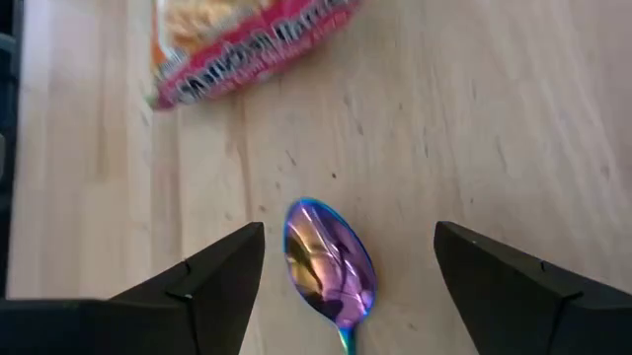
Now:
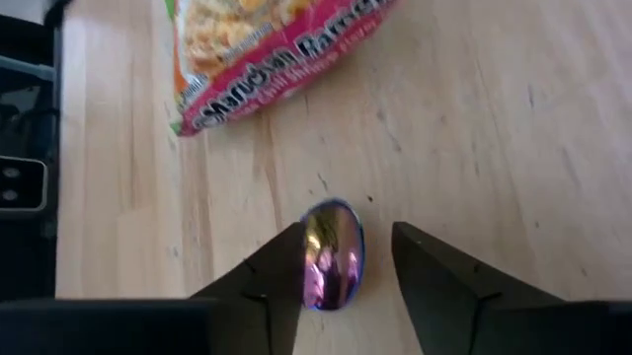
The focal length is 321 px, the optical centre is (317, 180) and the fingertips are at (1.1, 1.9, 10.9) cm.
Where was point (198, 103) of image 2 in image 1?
[176, 77]
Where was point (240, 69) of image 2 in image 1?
[219, 48]
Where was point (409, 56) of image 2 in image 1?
[374, 49]
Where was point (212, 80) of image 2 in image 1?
[191, 56]
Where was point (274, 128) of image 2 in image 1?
[247, 108]
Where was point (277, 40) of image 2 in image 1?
[256, 23]
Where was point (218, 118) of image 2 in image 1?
[194, 95]
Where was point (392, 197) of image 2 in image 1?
[353, 174]
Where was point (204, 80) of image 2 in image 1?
[183, 56]
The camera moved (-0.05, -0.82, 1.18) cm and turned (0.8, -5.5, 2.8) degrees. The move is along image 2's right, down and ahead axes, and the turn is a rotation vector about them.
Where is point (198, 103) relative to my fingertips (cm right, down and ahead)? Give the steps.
Match in image 1: (176, 77)
Lens distortion: small
With the camera's turn undone = (176, 77) rotated by (-0.8, 5.5, -2.8) degrees = (207, 92)
Parallax in y = 92 − 103 = -11 px
Pixels from centre = 92 − 180 = -88 px
Depth = (focal length × move down − pixels from centre × move ahead) / parallax = (321 × (-0.82) − (-88) × 1.18) / (-11) = (-263.22 − (-103.84)) / (-11) = -159.38 / (-11) = 14.5 cm
Right of the camera = (x − centre x) × depth / focal length = (198 − 317) × 14.5 / 321 = -5.4 cm
Down from the camera = (y − centre y) × depth / focal length = (103 − 180) × 14.5 / 321 = -3.5 cm
Offset = (right, down, depth) − fingertips = (-5.4, -3.5, 14.5) − (1.1, 1.9, 10.9) = (-6.5, -5.4, 3.6) cm
Would closing now pinch that exact spot? no
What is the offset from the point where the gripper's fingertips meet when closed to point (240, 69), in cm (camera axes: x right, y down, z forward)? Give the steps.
Match in image 1: (219, 48)
Lens distortion: small
With the camera's turn undone = (219, 48) rotated by (-0.8, 5.5, -2.8) degrees = (246, 60)
Parallax in y = 60 − 69 = -9 px, too small to triangulate
Estimated depth ≈ 12.5 cm
Right of the camera = (x − centre x) × depth / focal length = (240 − 317) × 12.5 / 321 = -3.0 cm
Down from the camera = (y − centre y) × depth / focal length = (69 − 180) × 12.5 / 321 = -4.3 cm
Offset = (right, down, depth) − fingertips = (-3.0, -4.3, 12.5) − (1.1, 1.9, 10.9) = (-4.1, -6.2, 1.6) cm
Would closing now pinch that exact spot? no
